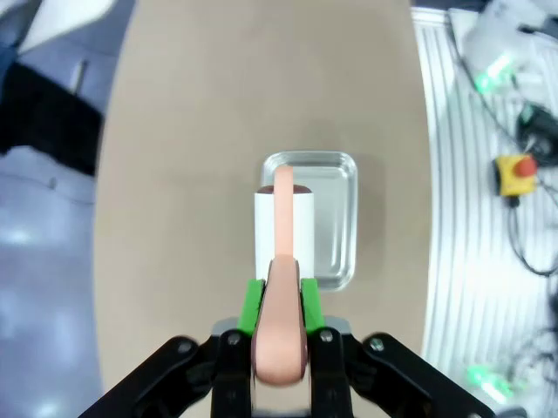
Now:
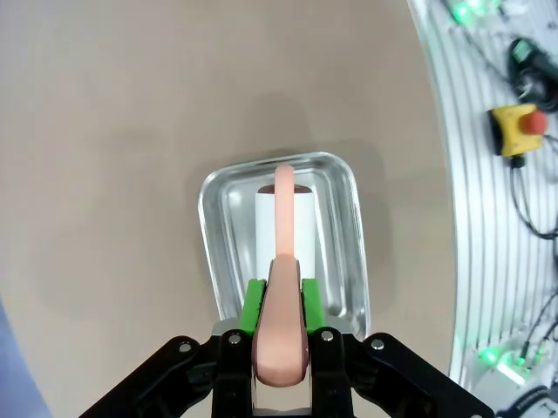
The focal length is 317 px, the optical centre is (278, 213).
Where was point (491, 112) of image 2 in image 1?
[494, 161]
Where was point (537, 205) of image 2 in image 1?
[534, 244]
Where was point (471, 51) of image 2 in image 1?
[485, 113]
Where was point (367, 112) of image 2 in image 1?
[379, 140]
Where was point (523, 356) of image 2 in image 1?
[509, 380]
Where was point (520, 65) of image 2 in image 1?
[524, 125]
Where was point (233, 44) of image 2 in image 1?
[303, 88]
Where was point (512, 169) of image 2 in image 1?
[510, 209]
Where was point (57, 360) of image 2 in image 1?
[125, 277]
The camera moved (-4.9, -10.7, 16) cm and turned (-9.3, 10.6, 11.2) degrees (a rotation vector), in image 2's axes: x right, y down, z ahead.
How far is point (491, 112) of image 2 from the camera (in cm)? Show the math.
Same point in image 1: (494, 161)
Lens distortion: too large to triangulate
Depth by eye ≈ 42.8 cm
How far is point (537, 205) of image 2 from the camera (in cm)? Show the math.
Same point in image 1: (534, 244)
Lens distortion: too large to triangulate
Depth by eye ≈ 45.7 cm
